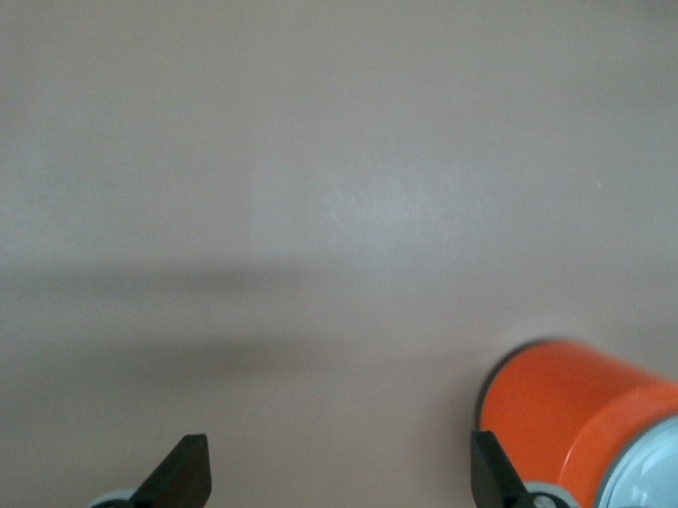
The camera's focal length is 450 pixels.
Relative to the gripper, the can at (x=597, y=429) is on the right.
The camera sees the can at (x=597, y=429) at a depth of 0.340 m.
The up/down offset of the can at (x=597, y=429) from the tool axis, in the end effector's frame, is 0.078 m down.
